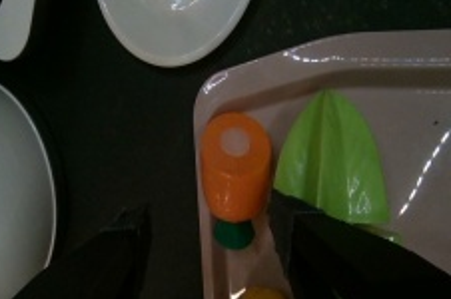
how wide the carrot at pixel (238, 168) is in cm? 3.3 cm
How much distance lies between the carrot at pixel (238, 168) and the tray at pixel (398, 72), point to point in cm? 8.1 cm
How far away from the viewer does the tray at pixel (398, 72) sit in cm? 14.4 cm
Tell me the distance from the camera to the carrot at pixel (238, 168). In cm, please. 15.0 cm
